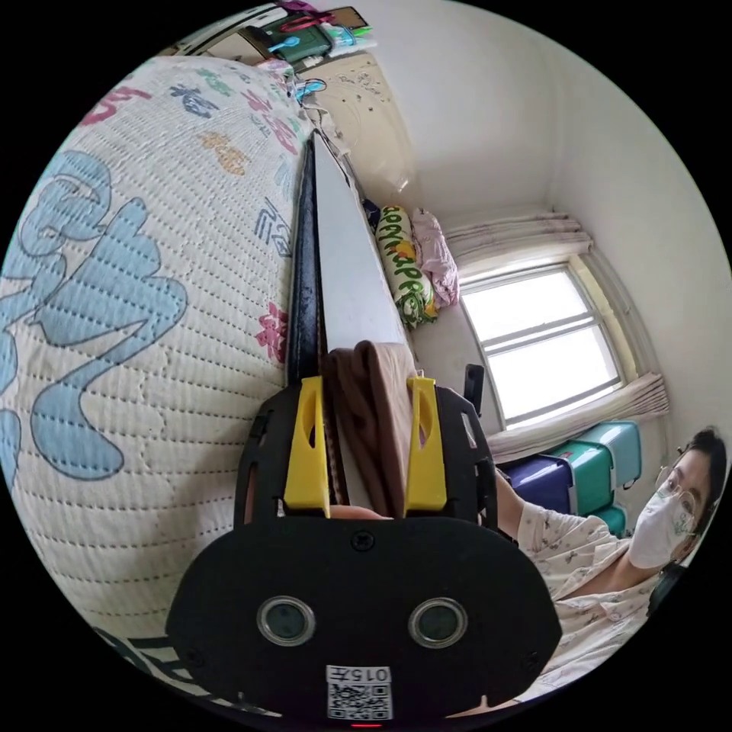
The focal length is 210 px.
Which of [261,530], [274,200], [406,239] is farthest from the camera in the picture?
[406,239]

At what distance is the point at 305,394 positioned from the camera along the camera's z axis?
0.333ft

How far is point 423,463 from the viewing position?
73mm

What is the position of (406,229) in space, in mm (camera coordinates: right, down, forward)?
(281, -1029, 1316)

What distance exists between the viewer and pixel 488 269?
1.513 m

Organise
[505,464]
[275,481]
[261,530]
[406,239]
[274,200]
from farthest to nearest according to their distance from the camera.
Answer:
1. [406,239]
2. [505,464]
3. [274,200]
4. [275,481]
5. [261,530]

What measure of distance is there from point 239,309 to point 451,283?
146.9 cm

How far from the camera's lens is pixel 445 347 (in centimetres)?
153.9

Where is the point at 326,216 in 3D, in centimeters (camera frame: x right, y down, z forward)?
(-6.4, -24.8, 28.2)

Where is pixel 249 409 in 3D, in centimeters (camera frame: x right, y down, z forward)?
(-6.1, 1.8, 10.0)

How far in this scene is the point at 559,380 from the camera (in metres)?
1.336

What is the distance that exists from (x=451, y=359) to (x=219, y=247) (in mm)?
1578

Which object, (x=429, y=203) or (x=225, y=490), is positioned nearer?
(x=225, y=490)

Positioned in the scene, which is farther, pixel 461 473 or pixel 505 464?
pixel 505 464

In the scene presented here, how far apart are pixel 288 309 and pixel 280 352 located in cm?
3.9

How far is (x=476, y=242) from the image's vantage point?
1555 millimetres

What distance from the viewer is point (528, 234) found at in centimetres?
137.0

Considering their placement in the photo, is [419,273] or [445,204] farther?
[445,204]

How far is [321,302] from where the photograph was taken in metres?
0.192

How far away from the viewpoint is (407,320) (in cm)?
147.3

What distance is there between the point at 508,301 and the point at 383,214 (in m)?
1.315

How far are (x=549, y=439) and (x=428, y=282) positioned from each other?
4.102 ft

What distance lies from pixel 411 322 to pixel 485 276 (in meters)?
0.900
